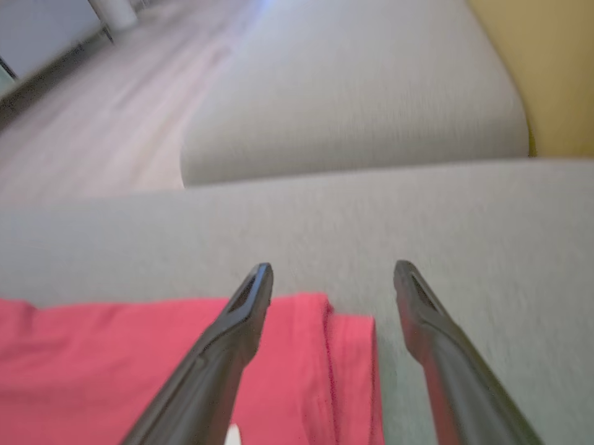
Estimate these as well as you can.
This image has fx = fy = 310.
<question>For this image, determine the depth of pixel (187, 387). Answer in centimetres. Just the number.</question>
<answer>6.4</answer>
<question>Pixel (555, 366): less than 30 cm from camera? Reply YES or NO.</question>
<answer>YES</answer>
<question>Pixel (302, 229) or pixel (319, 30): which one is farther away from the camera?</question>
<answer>pixel (319, 30)</answer>
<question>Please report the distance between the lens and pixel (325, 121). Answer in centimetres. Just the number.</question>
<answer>45.3</answer>
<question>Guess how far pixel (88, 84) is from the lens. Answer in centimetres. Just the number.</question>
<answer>205.5</answer>
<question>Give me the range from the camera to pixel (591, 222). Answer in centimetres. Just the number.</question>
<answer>22.1</answer>
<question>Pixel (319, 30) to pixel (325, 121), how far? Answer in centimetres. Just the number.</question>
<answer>29.8</answer>
